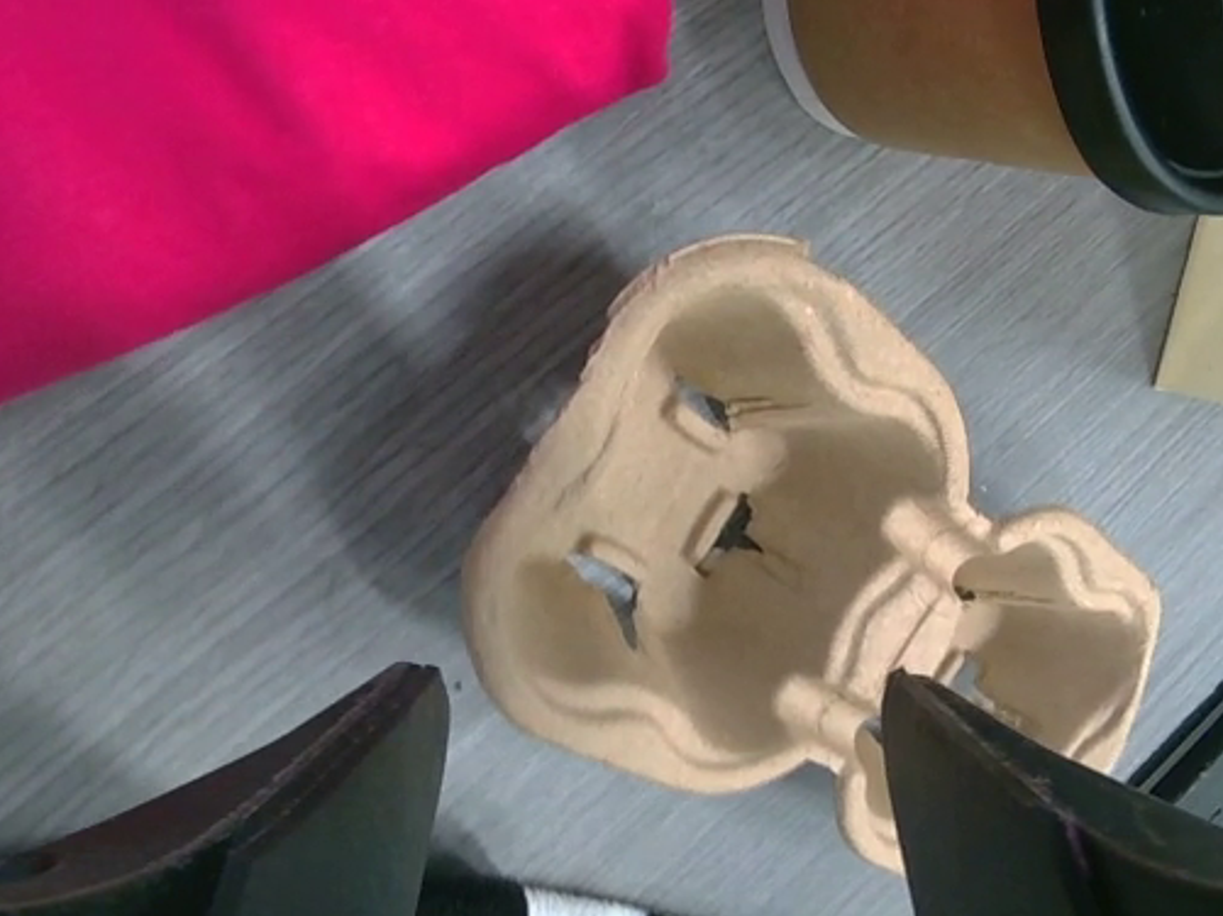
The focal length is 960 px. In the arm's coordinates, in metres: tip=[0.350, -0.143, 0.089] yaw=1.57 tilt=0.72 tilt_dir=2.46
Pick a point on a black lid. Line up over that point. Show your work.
Black lid: pixel (1209, 96)
Going straight down, the gripper lands at: (549, 595)
Offset right in the picture ≈ 0.071 m
Offset up in the picture ≈ 0.086 m
Picture right, in the arm's axes = (cos(yaw), sin(yaw)) = (cos(1.57), sin(1.57)) = (0.001, 1.000)
Picture up, in the arm's axes = (-sin(yaw), cos(yaw)) = (-1.000, 0.001)
Move = offset right · picture right + offset up · picture up = 0.071 · (0.001, 1.000) + 0.086 · (-1.000, 0.001) = (-0.086, 0.071) m
Target = tip + move = (0.350, -0.143) + (-0.086, 0.071) = (0.264, -0.072) m
Length of the move = √((-0.086)² + 0.071²) = 0.112 m
Lined up before the move (within 0.02 m)? 0.112 ≥ 0.02, so no
